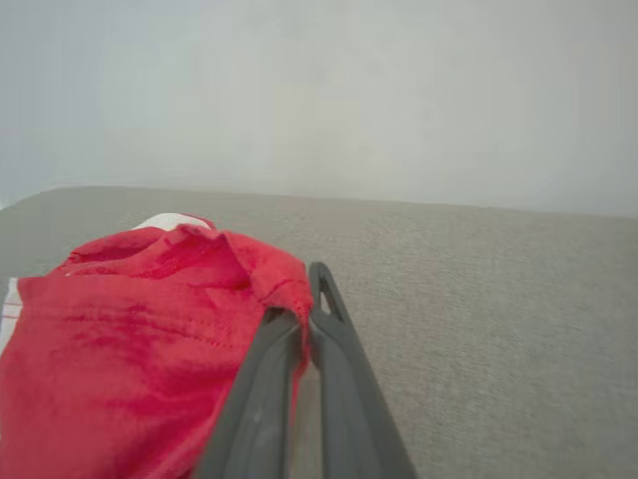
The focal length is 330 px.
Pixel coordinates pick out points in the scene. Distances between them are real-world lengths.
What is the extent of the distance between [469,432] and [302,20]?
1.608 ft

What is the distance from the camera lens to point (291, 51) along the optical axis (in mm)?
468

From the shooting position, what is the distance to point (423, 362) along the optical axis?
0.599ft

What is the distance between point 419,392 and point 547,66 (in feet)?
1.373

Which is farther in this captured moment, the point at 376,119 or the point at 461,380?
the point at 376,119

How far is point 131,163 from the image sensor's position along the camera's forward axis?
0.659 meters

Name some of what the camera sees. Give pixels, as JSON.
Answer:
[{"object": "pinched fabric", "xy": [124, 332]}]

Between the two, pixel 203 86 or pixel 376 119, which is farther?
pixel 203 86

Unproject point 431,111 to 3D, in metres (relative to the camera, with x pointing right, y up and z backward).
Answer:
(0.152, 0.172, -0.451)

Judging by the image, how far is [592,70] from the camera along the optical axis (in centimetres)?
37.6

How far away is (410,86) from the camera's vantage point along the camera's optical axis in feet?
1.457

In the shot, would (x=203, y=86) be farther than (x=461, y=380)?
Yes

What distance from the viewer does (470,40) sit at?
1.312ft

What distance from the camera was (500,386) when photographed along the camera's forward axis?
0.544 ft

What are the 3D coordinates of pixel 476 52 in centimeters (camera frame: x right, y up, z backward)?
(19.0, 22.4, -40.4)

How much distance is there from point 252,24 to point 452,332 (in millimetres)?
475

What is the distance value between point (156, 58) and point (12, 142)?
496 millimetres

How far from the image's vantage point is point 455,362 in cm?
18.1
